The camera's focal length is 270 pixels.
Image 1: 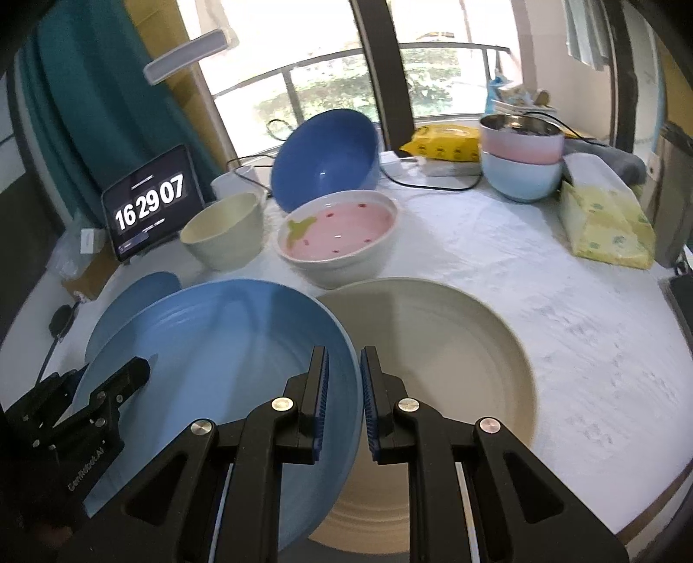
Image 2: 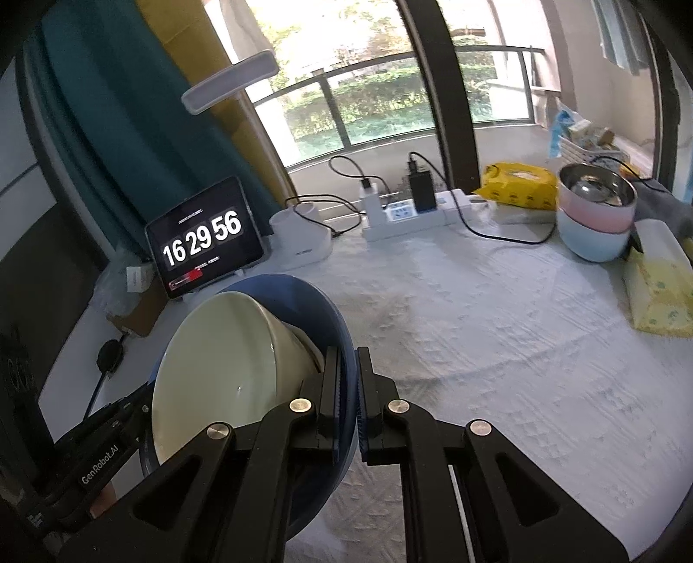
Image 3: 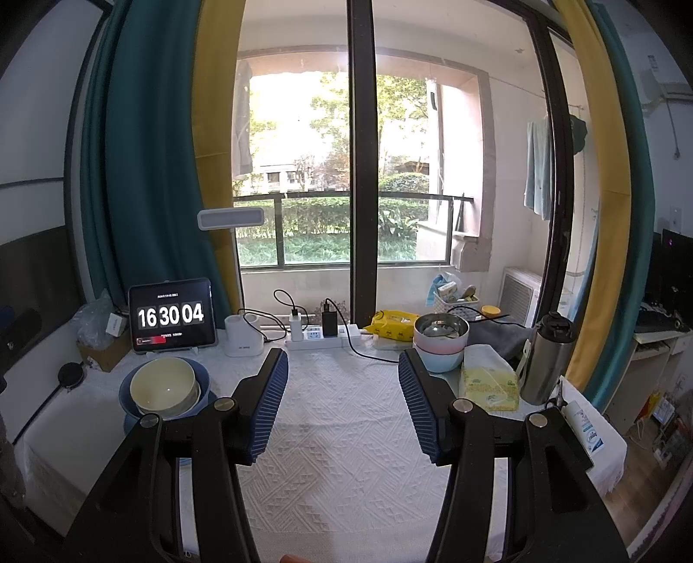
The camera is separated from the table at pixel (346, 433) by 38.9 cm.
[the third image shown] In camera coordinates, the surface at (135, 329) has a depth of 53.4 cm.
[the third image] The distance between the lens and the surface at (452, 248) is 232.2 cm.
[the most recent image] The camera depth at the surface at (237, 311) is 68.3 cm.
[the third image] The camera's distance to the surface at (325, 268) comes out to 216.7 cm.
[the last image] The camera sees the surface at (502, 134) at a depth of 182.7 cm.
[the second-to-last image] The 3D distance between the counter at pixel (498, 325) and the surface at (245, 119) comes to 47.8 cm.
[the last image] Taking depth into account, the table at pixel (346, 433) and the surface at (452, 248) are 225.6 cm apart.
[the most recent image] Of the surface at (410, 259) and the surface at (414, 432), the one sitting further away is the surface at (410, 259).
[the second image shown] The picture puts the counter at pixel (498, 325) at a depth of 24.6 cm.
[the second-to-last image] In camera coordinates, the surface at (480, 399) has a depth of 20.0 cm.
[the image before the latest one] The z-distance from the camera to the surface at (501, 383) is 20.2 cm.
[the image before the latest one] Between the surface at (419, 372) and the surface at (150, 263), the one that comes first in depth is the surface at (419, 372).
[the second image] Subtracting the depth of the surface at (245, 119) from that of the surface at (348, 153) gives 141.1 cm.
